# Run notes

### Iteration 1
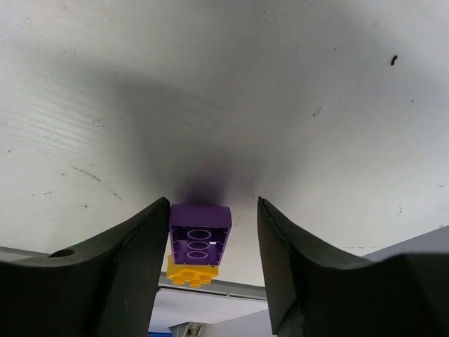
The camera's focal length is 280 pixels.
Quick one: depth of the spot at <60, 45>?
85 millimetres
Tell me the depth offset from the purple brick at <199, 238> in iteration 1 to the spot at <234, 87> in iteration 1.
-56 millimetres
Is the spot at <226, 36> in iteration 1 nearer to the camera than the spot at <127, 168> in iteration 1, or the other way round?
the spot at <226, 36> in iteration 1

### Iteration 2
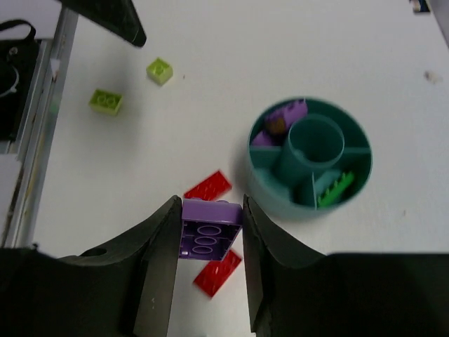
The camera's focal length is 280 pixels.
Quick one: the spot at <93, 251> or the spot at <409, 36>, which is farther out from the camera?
the spot at <409, 36>
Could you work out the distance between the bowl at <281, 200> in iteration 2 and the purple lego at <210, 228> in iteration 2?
164 millimetres
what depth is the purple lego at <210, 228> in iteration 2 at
156 millimetres

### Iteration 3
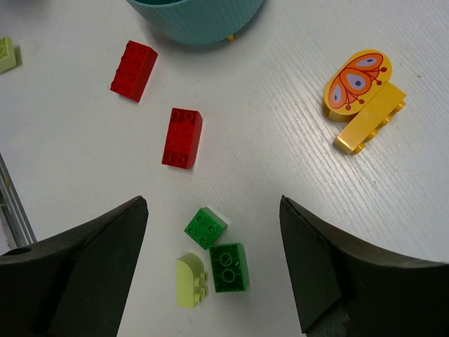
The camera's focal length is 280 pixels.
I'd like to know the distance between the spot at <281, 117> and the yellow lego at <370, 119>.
86 millimetres

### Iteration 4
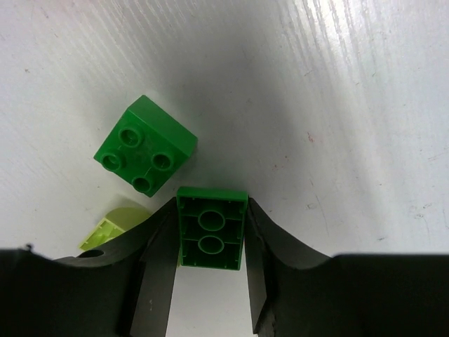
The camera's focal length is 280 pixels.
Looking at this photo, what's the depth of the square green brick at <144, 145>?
114 millimetres

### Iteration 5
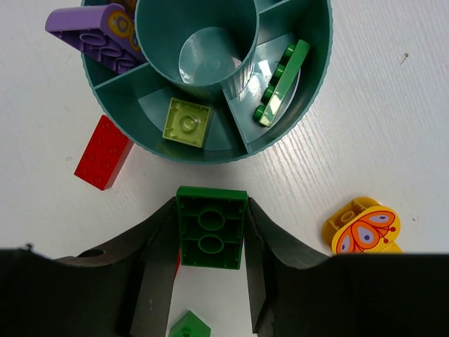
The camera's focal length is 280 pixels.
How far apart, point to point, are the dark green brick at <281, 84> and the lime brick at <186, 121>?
76 millimetres
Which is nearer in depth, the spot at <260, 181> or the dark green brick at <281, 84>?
the dark green brick at <281, 84>

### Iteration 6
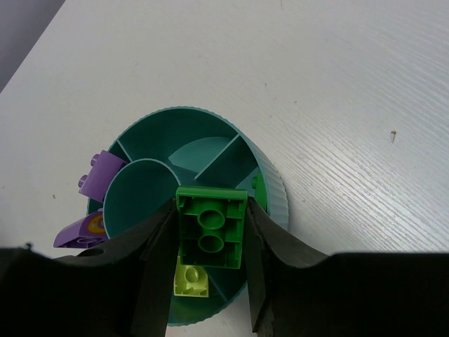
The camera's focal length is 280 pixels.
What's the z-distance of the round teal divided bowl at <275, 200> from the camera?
176 millimetres
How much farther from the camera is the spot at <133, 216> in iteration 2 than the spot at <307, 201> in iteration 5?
124 millimetres
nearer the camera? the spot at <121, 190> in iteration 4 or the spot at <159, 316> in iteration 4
the spot at <159, 316> in iteration 4
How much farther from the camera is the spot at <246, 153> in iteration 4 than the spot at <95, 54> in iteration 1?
46 millimetres
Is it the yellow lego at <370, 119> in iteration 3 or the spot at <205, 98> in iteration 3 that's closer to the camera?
the yellow lego at <370, 119> in iteration 3
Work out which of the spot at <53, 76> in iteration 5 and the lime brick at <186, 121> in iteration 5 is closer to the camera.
the lime brick at <186, 121> in iteration 5
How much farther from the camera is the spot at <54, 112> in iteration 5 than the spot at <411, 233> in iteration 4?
114 millimetres
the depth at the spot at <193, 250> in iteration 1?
170 millimetres
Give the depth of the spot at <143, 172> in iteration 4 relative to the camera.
120 millimetres
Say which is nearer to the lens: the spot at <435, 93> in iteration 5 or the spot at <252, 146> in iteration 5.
the spot at <252, 146> in iteration 5
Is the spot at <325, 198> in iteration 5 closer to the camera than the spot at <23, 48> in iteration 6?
yes
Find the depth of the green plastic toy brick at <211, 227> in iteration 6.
132 millimetres
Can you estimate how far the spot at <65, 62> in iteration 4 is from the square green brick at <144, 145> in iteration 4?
51 millimetres
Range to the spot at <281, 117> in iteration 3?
287 millimetres
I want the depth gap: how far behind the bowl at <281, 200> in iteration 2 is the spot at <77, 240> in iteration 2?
73 millimetres
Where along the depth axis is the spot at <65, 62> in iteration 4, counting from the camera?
118 millimetres
